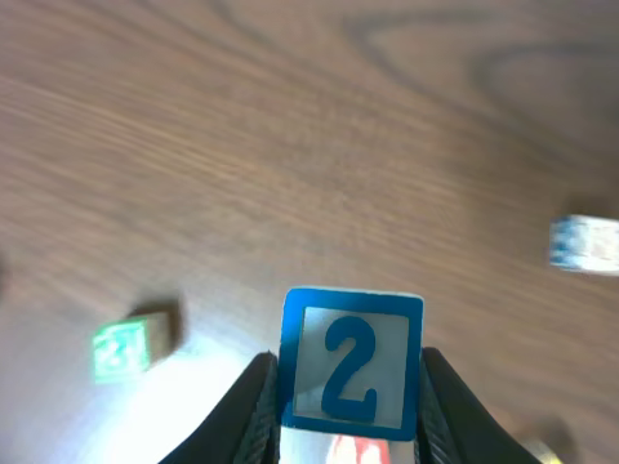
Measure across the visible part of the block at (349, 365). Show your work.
Physical span ≈ 2.8 cm
Endpoints: (345, 433), (354, 290)
Span in pixels = √((354 - 345)² + (433 - 290)²) = 143 px
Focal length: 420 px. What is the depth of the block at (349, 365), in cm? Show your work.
Distance from the camera = focal length × physical span / span in pixels = 420 × 2.8 / 143 = 8.2 cm
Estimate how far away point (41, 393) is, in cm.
27.7
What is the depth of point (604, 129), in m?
0.279
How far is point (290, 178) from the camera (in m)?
0.284
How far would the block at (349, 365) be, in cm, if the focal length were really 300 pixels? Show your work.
Distance from the camera = focal length × physical span / span in pixels = 300 × 2.8 / 143 = 5.9 cm
